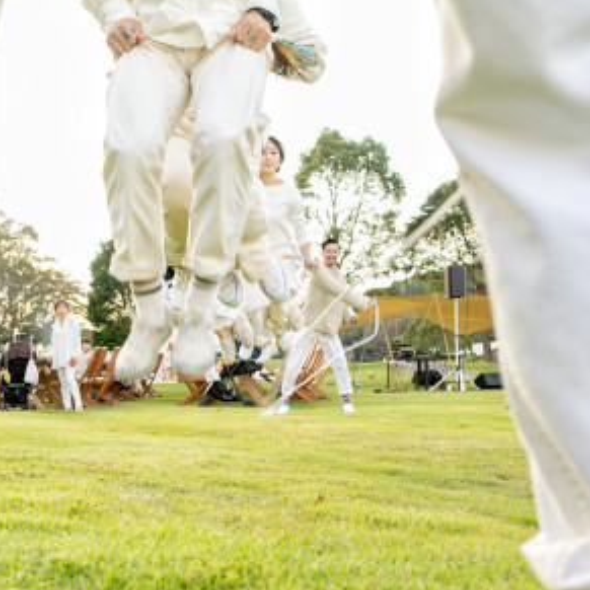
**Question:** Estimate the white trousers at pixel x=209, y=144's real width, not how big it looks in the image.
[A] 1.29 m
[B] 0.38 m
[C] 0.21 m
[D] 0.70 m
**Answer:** B

